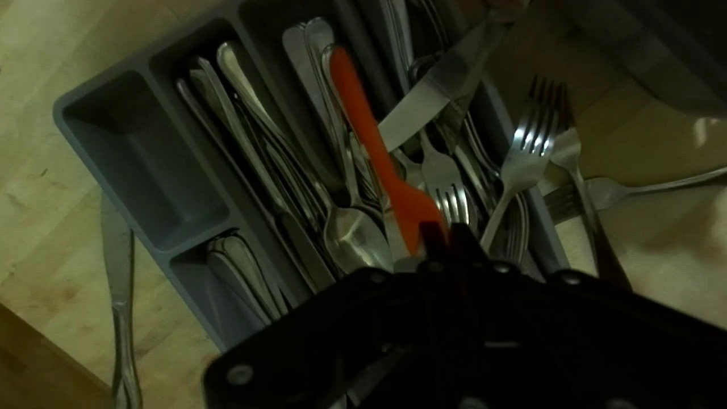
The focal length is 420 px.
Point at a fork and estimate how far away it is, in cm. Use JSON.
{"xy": [531, 148], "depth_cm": 26.8}
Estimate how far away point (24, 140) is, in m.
0.311
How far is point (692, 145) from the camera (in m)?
0.313
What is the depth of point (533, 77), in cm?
29.7
